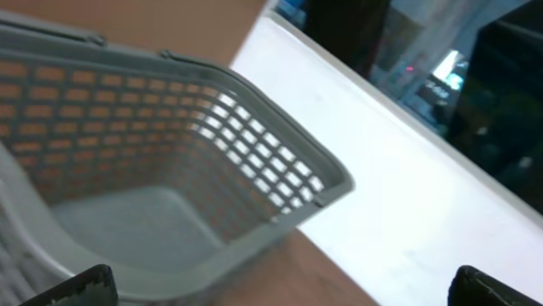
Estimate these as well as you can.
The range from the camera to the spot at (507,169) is 28.0 inches.
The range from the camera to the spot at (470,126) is 28.6 inches.
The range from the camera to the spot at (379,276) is 31.6 inches.
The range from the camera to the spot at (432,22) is 28.4 inches.
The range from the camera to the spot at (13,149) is 14.7 inches.
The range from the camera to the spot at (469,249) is 28.2 inches.
